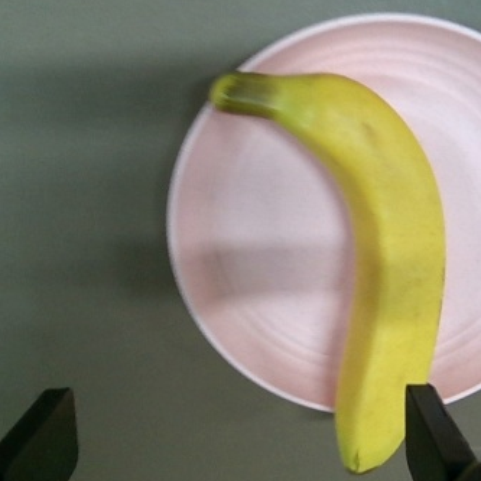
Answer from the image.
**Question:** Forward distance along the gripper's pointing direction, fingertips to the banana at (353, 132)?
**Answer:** 8.6 centimeters

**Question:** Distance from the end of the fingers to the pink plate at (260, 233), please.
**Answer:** 12.6 centimeters

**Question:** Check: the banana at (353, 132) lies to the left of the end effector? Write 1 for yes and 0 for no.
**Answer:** 0

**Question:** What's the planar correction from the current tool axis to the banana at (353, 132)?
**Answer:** right 4.4 centimeters / up 7.6 centimeters

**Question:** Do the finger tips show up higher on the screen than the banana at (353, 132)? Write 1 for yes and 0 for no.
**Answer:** 0

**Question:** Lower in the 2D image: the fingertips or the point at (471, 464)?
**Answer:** the point at (471, 464)

